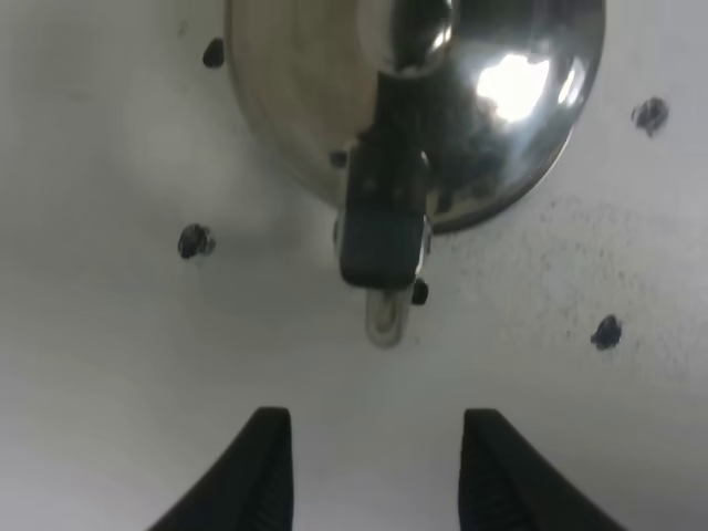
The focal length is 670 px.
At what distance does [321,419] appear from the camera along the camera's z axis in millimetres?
260

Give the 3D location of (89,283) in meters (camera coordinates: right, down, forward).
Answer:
(-0.107, 0.006, 0.268)

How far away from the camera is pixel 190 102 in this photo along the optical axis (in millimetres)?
249

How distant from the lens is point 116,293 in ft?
0.87

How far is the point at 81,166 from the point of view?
260mm

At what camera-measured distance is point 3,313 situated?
276 mm

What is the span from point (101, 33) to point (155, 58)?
0.02 meters

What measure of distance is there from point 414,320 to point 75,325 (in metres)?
0.14

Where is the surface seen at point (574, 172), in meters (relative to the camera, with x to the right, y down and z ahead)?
(0.074, -0.033, 0.231)

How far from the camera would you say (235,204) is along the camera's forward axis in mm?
253

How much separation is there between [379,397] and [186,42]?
0.15m

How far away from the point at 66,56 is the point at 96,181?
0.05 m

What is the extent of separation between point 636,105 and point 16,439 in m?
0.27

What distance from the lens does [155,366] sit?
268 millimetres

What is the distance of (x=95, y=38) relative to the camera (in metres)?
0.25

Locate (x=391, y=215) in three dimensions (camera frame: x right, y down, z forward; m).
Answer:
(0.007, -0.012, 0.147)

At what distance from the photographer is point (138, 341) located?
0.879ft

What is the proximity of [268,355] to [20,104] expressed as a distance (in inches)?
5.33

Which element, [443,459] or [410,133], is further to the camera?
[443,459]

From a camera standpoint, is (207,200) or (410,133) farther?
(207,200)

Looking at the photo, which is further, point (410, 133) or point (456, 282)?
point (456, 282)
